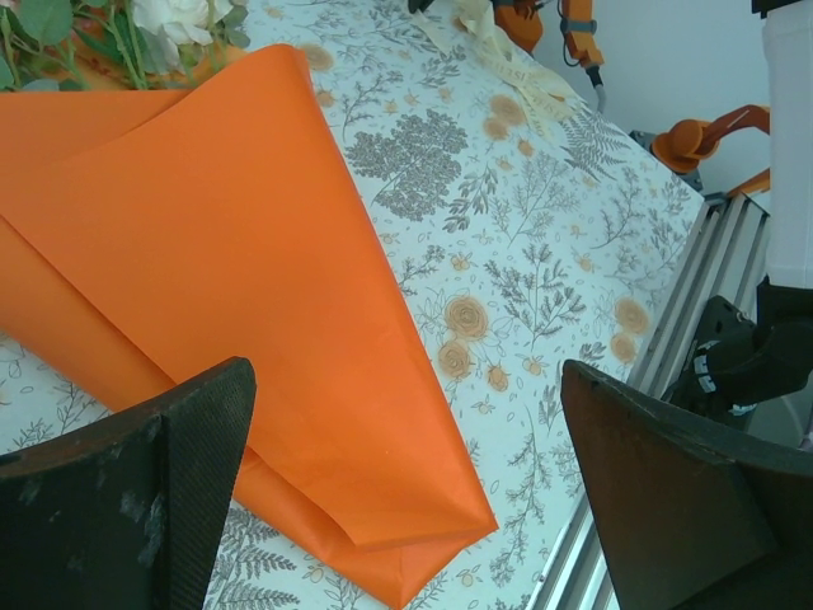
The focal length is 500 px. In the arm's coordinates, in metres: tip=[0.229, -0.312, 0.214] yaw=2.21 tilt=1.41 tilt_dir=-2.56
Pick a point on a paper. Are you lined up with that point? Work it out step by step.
Paper: pixel (229, 254)
Where the gripper would land if lowered straight down: (319, 472)
Gap right in the image ≈ -0.071 m
Gap up in the image ≈ 0.131 m
Image right, in the arm's axes = (cos(yaw), sin(yaw)) = (cos(2.21), sin(2.21)) = (-0.597, 0.803)
Image up, in the arm's axes = (-sin(yaw), cos(yaw)) = (-0.803, -0.597)
Move = gap right · image right + gap up · image up = -0.071 · (-0.597, 0.803) + 0.131 · (-0.803, -0.597) = (-0.063, -0.135) m
New position = tip + move = (0.229, -0.312) + (-0.063, -0.135) = (0.166, -0.447) m
Distance to move = √((-0.063)² + (-0.135)²) = 0.149 m
Lined up (within 0.02 m)? 0.149 ≥ 0.02, so no
